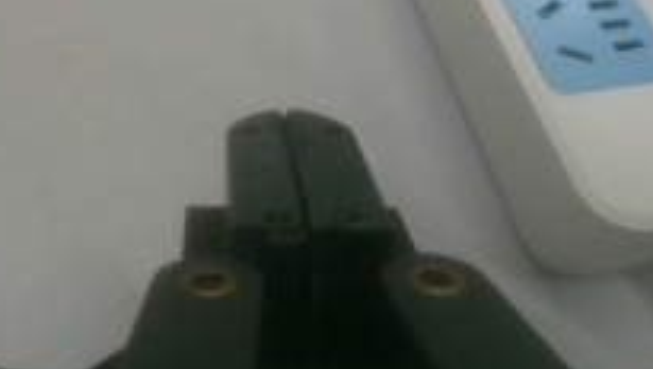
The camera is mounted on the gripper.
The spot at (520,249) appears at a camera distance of 0.177 m.
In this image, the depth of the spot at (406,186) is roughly 0.178 m.
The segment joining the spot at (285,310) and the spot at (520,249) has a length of 0.108 m.
